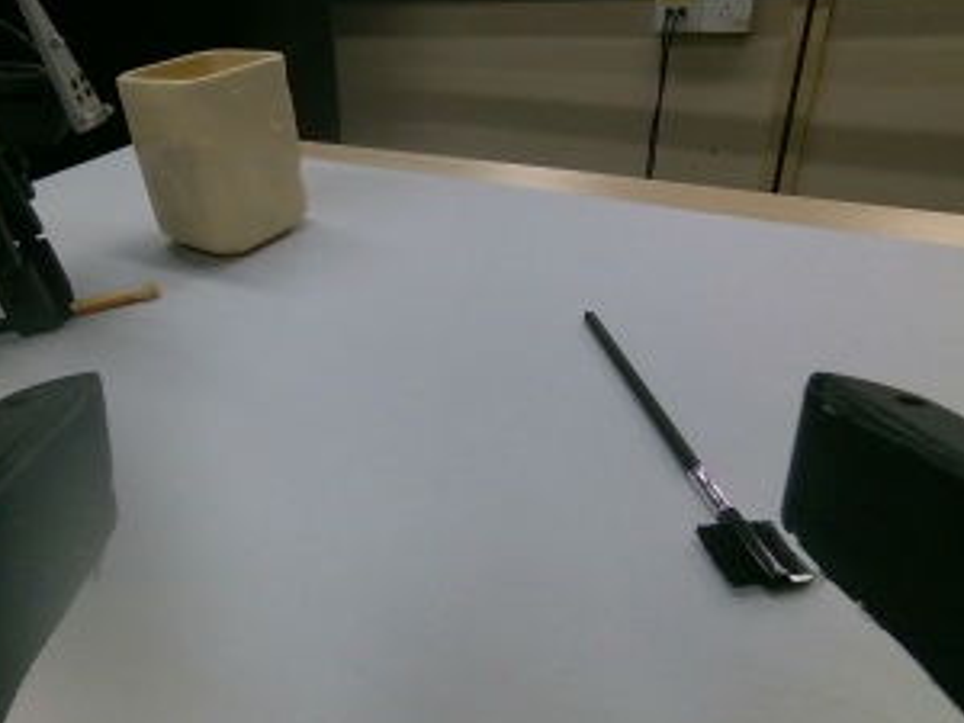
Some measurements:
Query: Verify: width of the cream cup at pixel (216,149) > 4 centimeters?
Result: Yes.
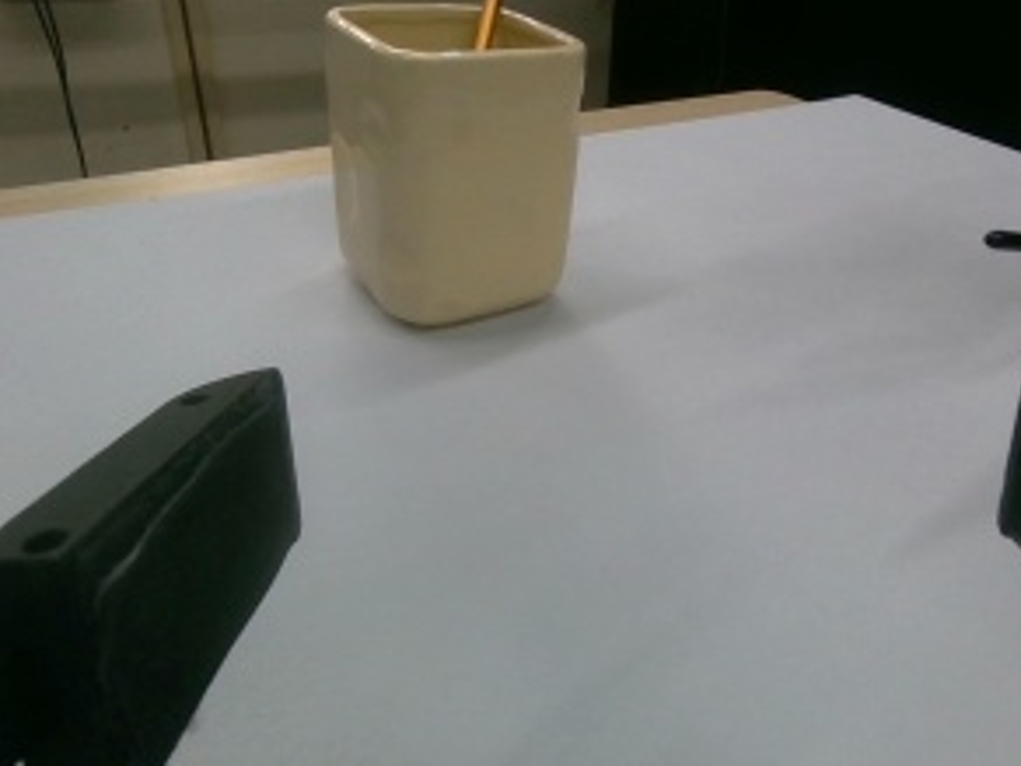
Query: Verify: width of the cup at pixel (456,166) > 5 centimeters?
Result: Yes.
